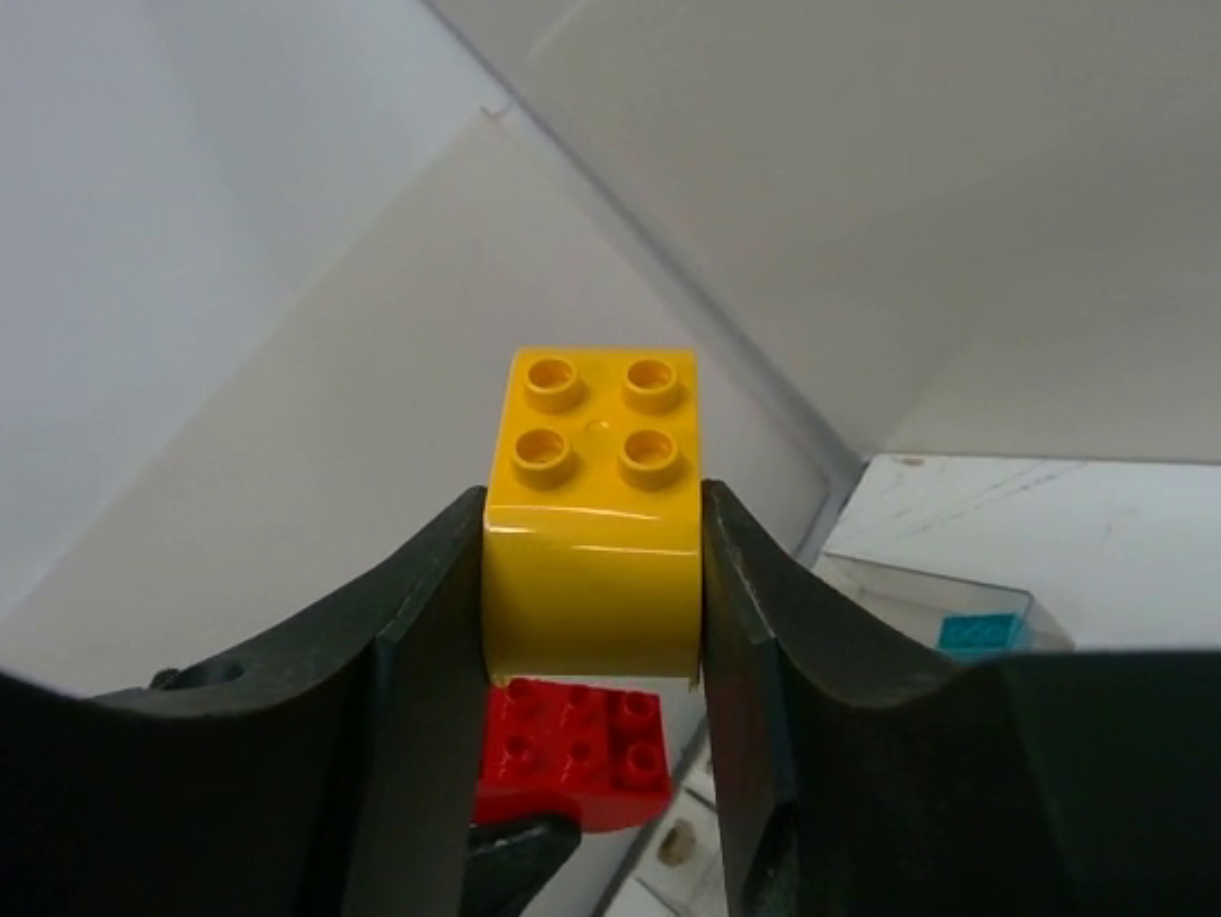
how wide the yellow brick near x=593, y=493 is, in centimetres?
3.0 cm

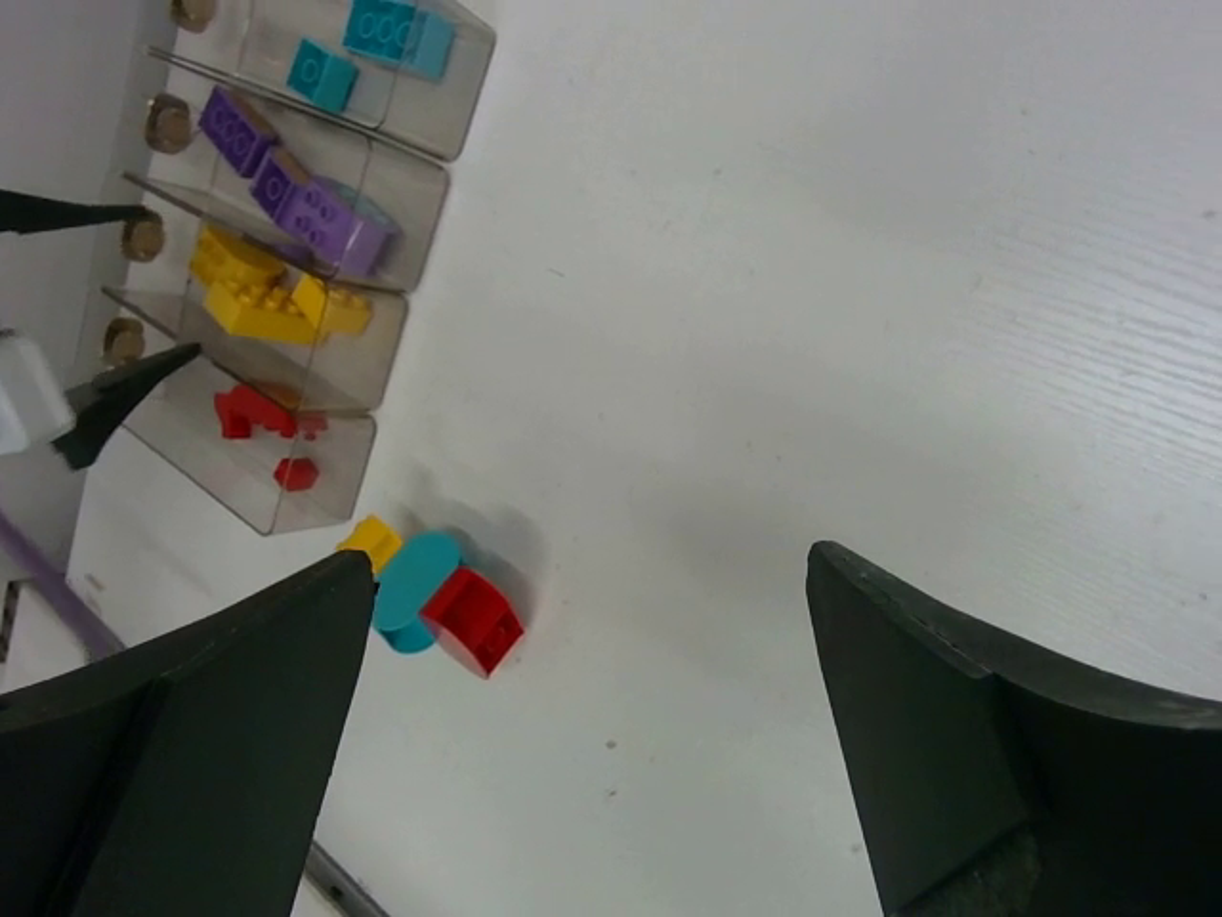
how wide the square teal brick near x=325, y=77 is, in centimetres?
3.9 cm

